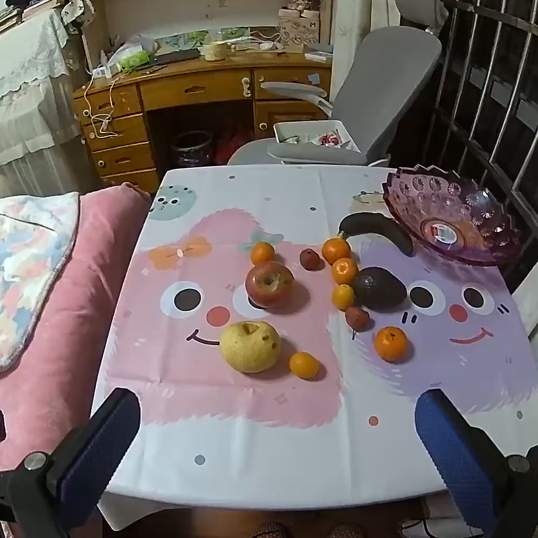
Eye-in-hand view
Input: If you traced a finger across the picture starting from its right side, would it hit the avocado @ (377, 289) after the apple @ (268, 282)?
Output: no
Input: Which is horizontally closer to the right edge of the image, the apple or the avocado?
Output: the avocado
